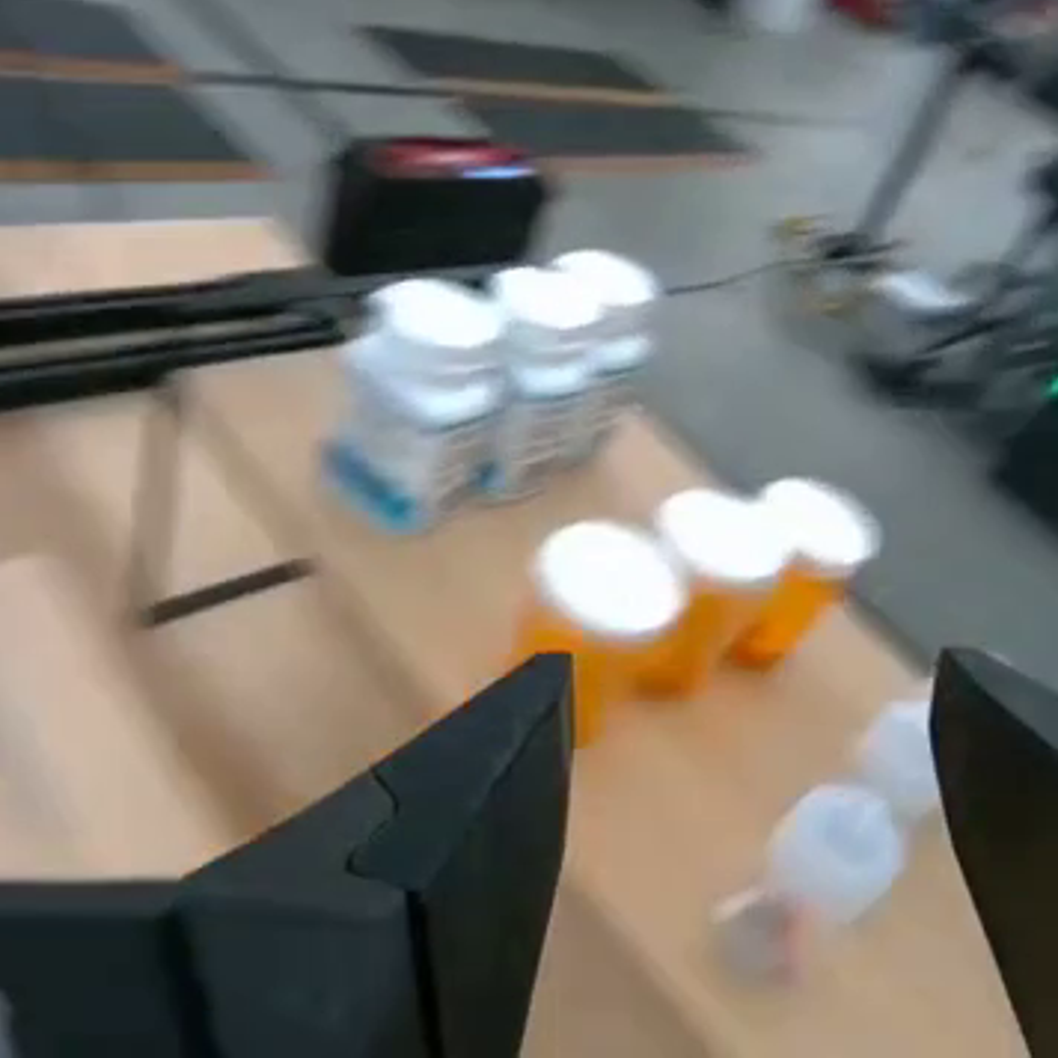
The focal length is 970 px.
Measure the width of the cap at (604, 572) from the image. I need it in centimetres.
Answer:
Something like 4.8 cm.
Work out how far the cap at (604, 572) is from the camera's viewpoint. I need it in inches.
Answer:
I'd say 12.2 in.
